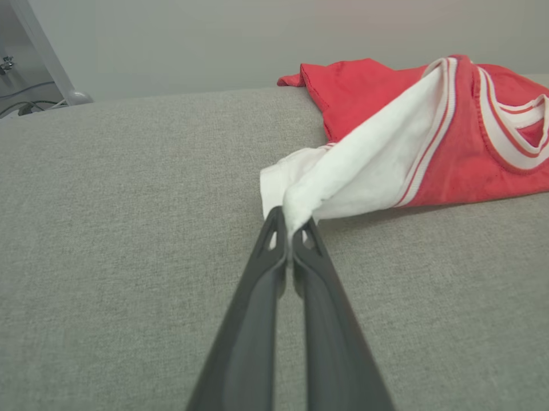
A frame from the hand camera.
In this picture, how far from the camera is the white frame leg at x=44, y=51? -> 0.460 m.
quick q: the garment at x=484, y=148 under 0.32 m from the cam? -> Yes.
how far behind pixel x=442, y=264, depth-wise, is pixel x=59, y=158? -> 0.062 m.
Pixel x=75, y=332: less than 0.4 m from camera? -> Yes.
